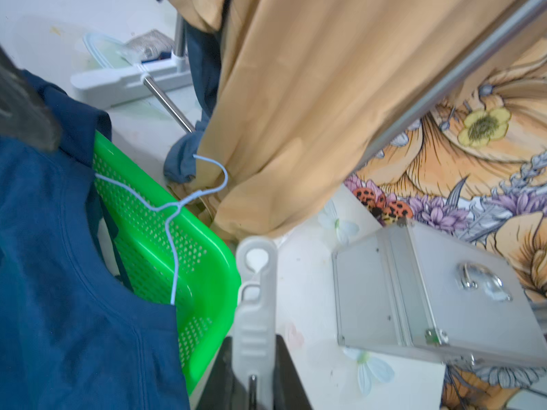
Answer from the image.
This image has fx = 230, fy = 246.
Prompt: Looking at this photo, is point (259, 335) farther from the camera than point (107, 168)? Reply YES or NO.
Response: NO.

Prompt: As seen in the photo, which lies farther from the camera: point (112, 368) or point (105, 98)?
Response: Point (105, 98).

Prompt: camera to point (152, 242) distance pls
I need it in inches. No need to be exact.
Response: ~12 inches.

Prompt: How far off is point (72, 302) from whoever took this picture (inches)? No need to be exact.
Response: ~8 inches.

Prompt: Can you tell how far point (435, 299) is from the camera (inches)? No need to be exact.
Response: ~12 inches.

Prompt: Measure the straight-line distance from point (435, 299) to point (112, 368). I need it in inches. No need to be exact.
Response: ~14 inches.

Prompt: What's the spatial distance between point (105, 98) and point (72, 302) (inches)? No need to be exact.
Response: ~13 inches.

